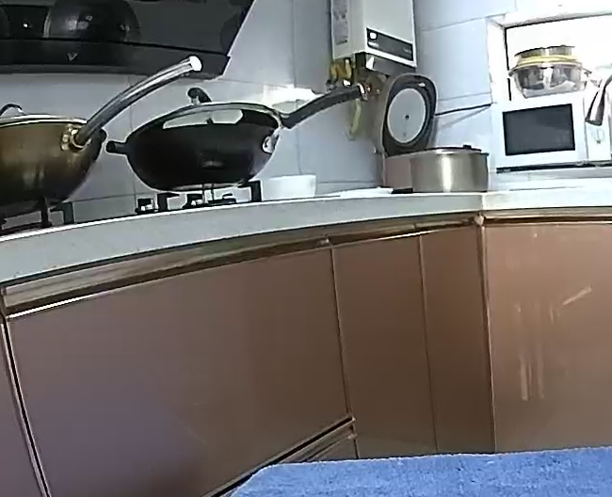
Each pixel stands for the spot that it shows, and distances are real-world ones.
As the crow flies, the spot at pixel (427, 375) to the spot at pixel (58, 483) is 82.8 centimeters.
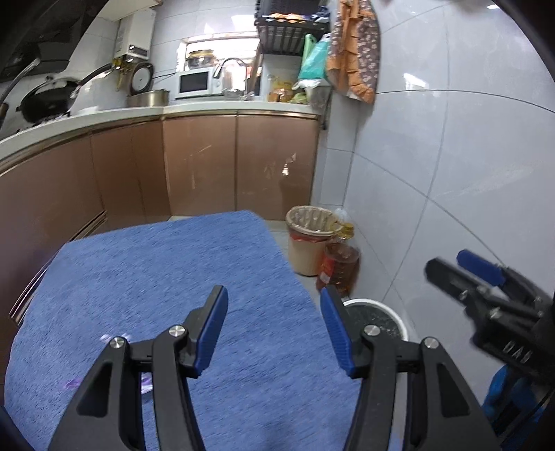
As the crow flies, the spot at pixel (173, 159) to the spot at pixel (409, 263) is 126.5 centimeters.
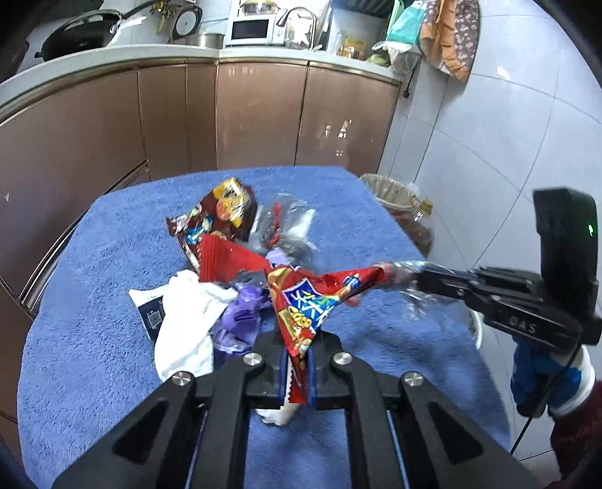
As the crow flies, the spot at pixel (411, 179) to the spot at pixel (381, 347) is 101.4 centimeters.
